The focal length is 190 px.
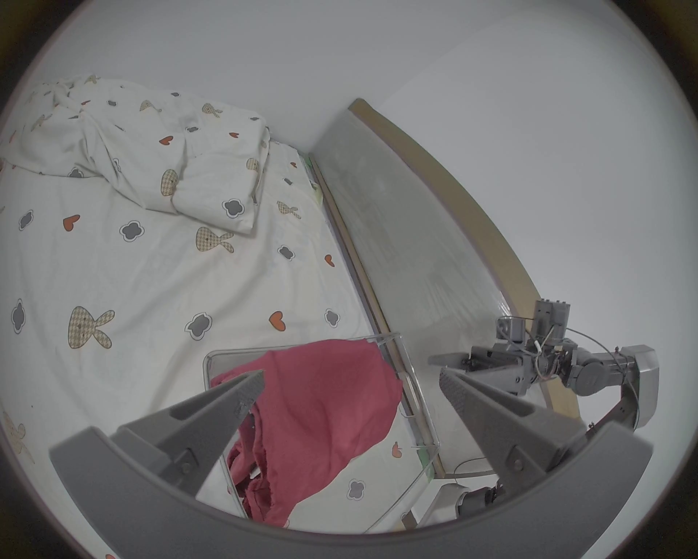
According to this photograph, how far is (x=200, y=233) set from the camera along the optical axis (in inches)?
12.22

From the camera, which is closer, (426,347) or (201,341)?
(201,341)

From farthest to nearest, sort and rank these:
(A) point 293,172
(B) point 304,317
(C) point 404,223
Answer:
(A) point 293,172
(C) point 404,223
(B) point 304,317

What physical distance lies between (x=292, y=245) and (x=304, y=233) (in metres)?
0.08

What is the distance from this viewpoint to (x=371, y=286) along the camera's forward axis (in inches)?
22.49

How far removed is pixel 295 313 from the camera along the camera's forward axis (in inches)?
15.01

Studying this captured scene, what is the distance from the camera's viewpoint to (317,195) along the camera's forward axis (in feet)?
2.42

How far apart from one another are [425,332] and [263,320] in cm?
37.5

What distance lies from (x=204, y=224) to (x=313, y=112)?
0.80m

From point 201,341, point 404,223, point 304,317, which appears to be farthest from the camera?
point 404,223

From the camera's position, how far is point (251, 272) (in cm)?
35.0

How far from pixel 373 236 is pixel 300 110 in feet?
2.40

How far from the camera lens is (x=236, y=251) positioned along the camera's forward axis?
351 mm

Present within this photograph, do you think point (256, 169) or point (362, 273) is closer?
point (256, 169)

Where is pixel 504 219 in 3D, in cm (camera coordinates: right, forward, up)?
(44.9, 43.7, 17.7)

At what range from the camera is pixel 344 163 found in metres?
0.69

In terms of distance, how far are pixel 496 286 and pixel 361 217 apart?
44.5 cm

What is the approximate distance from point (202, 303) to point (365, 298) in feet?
1.40

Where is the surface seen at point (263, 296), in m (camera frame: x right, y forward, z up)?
(-0.166, 0.348, -0.030)

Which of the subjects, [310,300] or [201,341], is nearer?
[201,341]

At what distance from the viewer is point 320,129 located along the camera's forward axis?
31.62 inches

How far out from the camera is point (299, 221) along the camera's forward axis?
21.93 inches

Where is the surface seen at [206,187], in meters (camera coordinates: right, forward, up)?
(-0.289, 0.303, 0.189)
